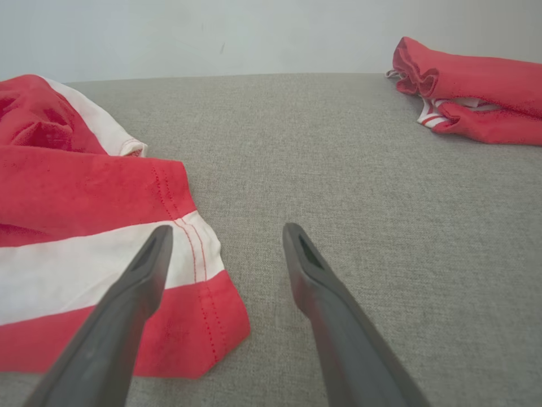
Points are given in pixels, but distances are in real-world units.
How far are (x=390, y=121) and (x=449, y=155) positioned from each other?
58mm

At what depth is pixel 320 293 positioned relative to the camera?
7.8 cm

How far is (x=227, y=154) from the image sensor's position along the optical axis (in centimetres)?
21.3

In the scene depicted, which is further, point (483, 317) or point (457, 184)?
point (457, 184)

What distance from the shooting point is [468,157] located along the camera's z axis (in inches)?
8.60

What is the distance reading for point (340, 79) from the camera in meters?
0.36

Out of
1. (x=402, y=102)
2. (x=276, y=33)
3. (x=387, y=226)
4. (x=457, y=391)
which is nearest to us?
(x=457, y=391)

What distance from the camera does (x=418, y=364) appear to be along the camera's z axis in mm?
113

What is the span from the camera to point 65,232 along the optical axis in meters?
0.14

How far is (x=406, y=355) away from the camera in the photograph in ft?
0.38

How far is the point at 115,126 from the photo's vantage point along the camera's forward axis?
0.696ft

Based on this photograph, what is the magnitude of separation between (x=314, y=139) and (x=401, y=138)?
6.8 cm

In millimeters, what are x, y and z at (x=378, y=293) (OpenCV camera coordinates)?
(50, 43, 134)

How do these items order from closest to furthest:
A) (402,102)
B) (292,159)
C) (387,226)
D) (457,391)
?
(457,391)
(387,226)
(292,159)
(402,102)

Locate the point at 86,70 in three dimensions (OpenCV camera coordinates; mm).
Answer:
(-382, -278, 553)

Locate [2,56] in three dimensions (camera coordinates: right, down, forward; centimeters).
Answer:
(-56.6, -31.5, 53.0)

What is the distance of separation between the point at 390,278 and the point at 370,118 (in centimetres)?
16.6

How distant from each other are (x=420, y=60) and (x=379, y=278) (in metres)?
0.24

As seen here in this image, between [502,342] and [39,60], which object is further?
[39,60]

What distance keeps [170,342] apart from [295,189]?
11.7cm

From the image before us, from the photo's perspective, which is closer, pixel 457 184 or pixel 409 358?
pixel 409 358

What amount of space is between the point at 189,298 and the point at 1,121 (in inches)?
7.43

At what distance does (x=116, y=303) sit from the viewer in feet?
0.22
